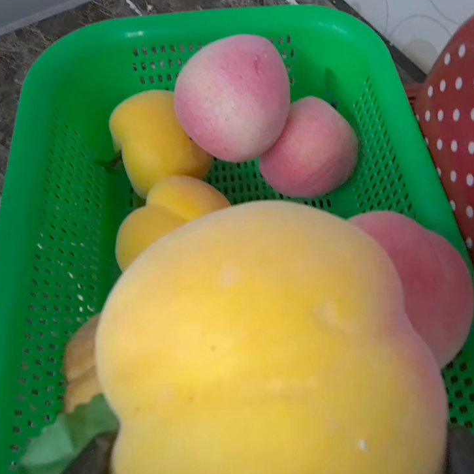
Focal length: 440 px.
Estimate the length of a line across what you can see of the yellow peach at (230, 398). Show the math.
True span ≈ 6.5 cm
Edge pixels: (106, 398), (445, 398)
Span in the image = 445 - 106 = 339 px
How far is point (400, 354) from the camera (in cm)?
8.2
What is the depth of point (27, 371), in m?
0.230
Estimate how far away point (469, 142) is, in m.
0.247
